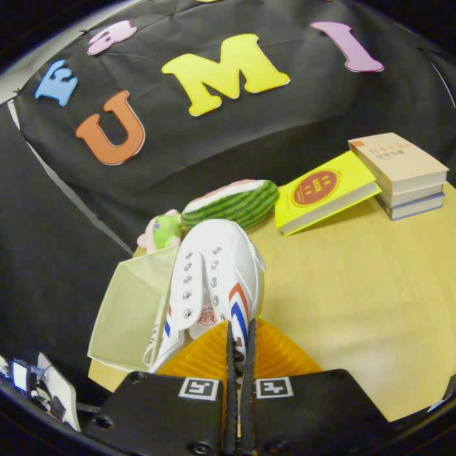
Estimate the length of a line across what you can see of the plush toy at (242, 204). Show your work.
Real span ≈ 24.1 cm
Opposite edges: (187, 204), (274, 204)
Span in the image = 274 − 187 = 87 px
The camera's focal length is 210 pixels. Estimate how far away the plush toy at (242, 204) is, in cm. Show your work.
Distance = focal length × real span / span in the image = 210 × 24.1 / 87 = 58.2 cm
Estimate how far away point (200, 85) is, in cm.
53.1
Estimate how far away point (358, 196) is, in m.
0.417
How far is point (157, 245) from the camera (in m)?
0.635
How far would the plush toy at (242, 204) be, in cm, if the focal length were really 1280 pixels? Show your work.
Distance = focal length × real span / span in the image = 1280 × 24.1 / 87 = 354.6 cm
